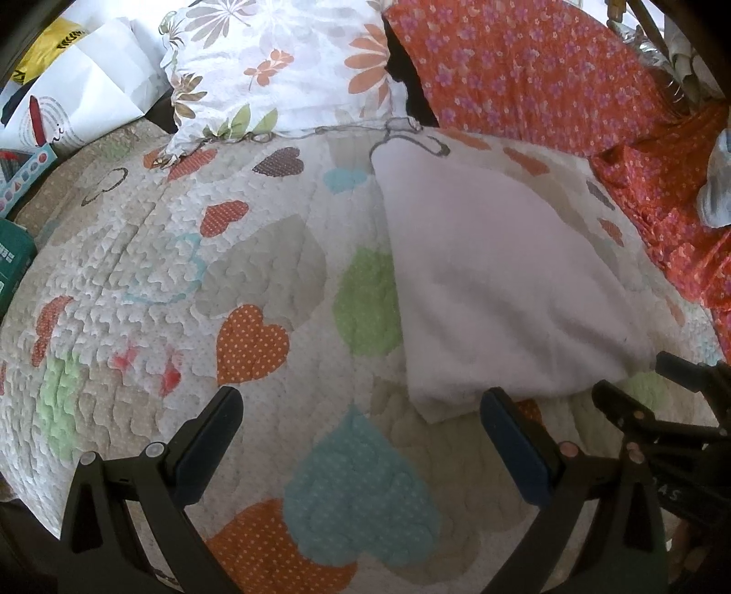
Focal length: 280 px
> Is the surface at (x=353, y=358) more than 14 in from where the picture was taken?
No
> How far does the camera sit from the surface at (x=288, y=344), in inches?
7.1 in
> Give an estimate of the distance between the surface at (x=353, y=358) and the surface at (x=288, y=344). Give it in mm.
45 mm
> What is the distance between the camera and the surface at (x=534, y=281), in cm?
15.9 cm
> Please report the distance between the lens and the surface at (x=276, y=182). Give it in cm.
30.7 cm
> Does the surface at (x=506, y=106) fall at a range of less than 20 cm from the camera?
No
